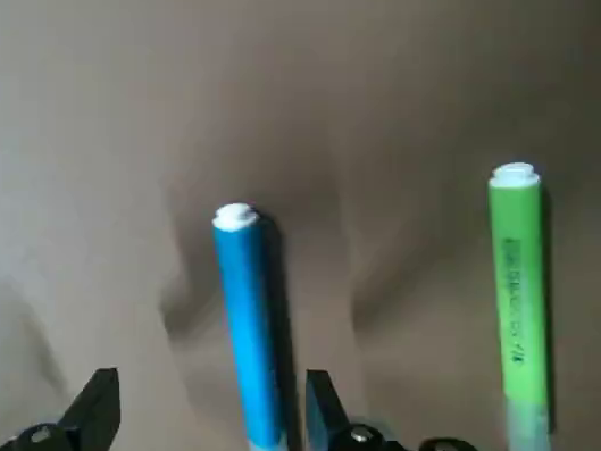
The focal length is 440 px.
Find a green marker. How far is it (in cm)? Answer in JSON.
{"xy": [517, 308], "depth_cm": 16.4}
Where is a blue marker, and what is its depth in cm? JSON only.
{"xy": [250, 330], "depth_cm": 16.0}
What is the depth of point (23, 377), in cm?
17.5
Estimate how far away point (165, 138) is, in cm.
14.9
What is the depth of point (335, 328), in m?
0.173
